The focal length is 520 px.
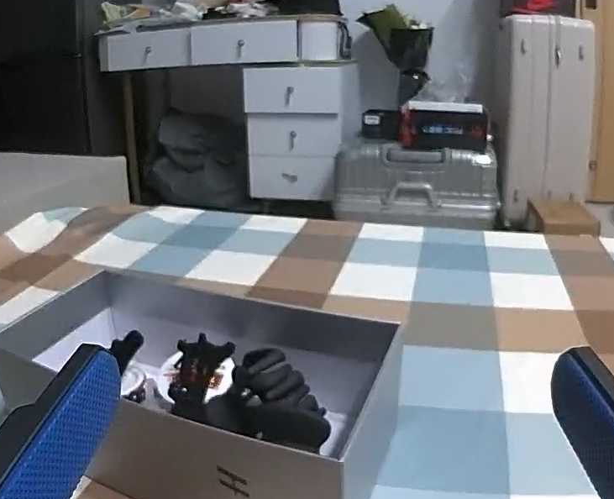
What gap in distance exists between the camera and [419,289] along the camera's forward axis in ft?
1.344

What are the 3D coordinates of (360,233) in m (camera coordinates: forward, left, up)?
(0.533, -0.055, 0.016)

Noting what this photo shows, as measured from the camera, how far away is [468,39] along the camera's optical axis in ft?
6.162

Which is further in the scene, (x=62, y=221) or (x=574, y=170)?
(x=574, y=170)

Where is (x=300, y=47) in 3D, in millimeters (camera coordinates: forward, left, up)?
(1615, 27, 662)

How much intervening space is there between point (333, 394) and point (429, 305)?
14.4 cm

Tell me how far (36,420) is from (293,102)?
169.5 centimetres

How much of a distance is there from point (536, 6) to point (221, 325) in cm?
162.3

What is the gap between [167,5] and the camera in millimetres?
2057

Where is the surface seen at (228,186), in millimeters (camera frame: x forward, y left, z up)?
(1973, 305, 241)

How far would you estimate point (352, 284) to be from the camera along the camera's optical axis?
421 mm

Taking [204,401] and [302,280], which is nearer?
[204,401]

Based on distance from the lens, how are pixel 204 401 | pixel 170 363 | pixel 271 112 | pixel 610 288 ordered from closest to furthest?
pixel 204 401 → pixel 170 363 → pixel 610 288 → pixel 271 112

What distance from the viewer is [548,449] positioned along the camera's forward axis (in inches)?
9.06

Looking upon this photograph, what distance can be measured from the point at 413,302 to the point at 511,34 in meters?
1.345

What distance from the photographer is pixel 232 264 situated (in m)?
0.464

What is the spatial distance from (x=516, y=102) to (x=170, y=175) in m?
1.323

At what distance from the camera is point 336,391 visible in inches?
10.46

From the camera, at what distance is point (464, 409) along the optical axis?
26.8 centimetres

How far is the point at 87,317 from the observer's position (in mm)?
289

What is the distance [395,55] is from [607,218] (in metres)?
1.061

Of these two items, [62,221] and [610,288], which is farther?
[62,221]

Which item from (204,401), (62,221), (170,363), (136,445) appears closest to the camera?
(136,445)
